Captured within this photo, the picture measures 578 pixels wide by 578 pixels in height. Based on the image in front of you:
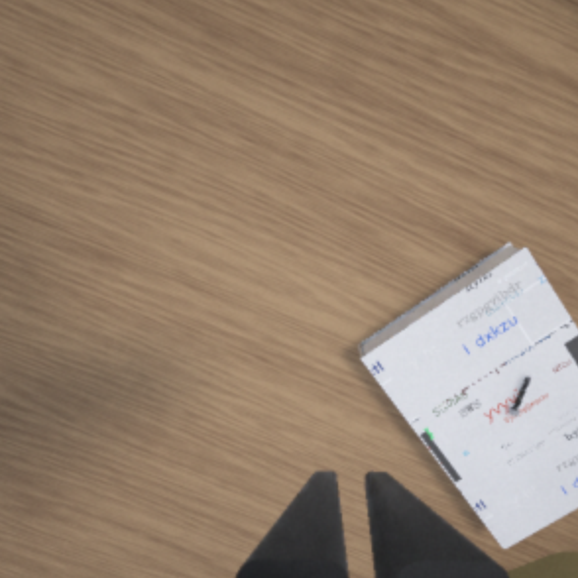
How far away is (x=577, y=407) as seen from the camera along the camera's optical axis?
0.312 meters

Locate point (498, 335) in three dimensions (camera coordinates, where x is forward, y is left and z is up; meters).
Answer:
(0.307, -0.134, -0.030)

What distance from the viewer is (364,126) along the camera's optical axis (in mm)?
317

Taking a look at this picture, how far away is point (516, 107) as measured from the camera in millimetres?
307

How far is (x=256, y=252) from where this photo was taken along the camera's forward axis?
338 mm

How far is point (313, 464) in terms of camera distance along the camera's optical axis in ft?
1.204

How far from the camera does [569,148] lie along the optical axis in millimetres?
309

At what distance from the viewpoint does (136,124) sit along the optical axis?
32.8 centimetres

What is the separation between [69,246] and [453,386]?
27.4 cm

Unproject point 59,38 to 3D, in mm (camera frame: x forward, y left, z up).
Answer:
(322, 139, 152)

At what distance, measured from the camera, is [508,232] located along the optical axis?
322 mm
